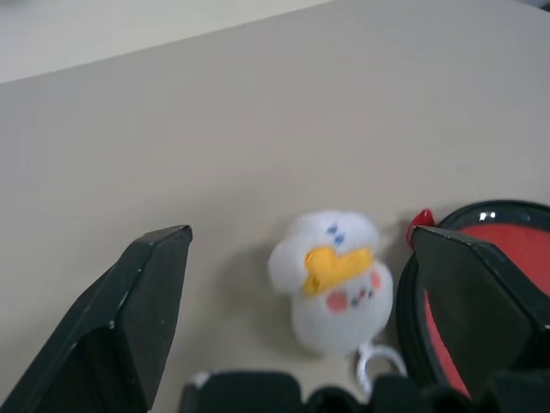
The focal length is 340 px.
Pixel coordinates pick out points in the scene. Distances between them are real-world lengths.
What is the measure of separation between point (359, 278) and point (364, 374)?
5.0 centimetres

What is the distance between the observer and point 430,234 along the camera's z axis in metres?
0.09

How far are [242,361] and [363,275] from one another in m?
0.07

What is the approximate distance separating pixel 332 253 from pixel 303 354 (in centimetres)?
5.4

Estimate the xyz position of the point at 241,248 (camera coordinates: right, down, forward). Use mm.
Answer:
(-17, 21, 186)

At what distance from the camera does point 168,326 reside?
79mm

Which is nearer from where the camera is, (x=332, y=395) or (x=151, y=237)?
(x=332, y=395)

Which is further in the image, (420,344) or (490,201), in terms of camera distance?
(490,201)

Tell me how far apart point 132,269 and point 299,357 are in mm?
113

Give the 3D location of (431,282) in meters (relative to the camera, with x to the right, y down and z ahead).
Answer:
(0.042, 0.019, 0.089)

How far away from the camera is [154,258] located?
0.07 metres

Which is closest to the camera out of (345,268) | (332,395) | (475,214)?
(332,395)

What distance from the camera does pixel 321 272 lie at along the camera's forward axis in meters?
0.14

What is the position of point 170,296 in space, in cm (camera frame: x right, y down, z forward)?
(-2.4, 2.1, 8.1)

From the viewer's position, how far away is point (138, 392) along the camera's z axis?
0.216 ft

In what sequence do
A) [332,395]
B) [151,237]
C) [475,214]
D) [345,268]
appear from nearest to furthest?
1. [332,395]
2. [151,237]
3. [345,268]
4. [475,214]

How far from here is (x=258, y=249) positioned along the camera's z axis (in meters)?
0.19

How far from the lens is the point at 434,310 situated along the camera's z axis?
8.7 centimetres

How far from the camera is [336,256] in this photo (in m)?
0.14

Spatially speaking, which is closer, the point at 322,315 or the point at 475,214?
the point at 322,315

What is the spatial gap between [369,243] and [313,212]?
63 millimetres

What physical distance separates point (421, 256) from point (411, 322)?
86 millimetres

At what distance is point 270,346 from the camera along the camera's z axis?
0.16 metres
